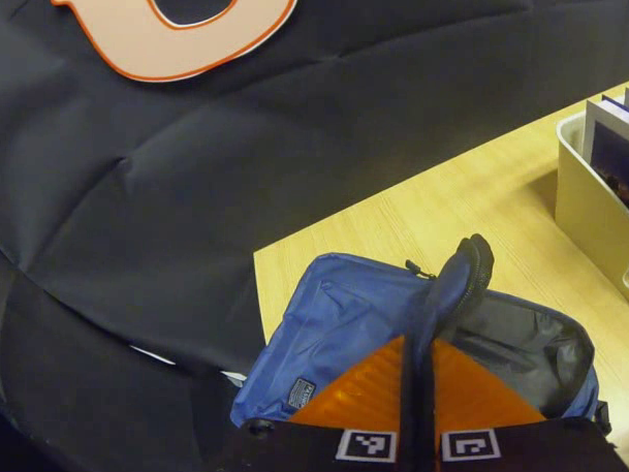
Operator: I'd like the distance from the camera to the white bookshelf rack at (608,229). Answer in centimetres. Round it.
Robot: 29 centimeters
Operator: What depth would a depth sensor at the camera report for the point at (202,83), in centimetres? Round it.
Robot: 37 centimeters
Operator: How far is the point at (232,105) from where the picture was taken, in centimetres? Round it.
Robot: 41 centimeters
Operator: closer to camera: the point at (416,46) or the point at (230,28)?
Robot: the point at (230,28)
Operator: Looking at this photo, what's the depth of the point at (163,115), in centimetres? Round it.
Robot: 40 centimeters
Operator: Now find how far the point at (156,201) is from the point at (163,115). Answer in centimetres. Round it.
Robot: 16 centimeters
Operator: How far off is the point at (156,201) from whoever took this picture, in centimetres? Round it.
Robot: 49 centimeters
